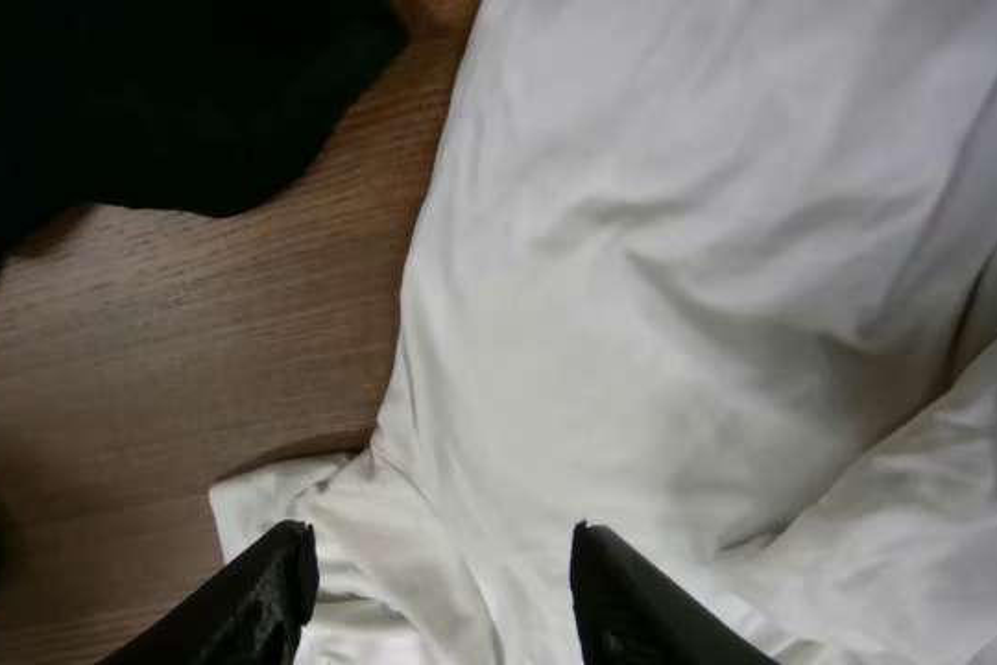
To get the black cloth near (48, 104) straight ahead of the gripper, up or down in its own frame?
For pointing at the black cloth near (48, 104), the required vertical shift in the end effector's frame is up.
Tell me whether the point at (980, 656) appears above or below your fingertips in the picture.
In the picture, the point at (980, 656) is below the fingertips.
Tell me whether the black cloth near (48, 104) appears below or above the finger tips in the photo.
The black cloth near (48, 104) appears above the finger tips in the photo.
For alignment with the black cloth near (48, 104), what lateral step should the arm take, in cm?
The left/right displacement of the black cloth near (48, 104) relative to the tool tip is 13.6 centimetres left.
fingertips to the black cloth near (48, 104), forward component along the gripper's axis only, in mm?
The remaining forward travel before the fingers are even with the black cloth near (48, 104) is 144 millimetres.
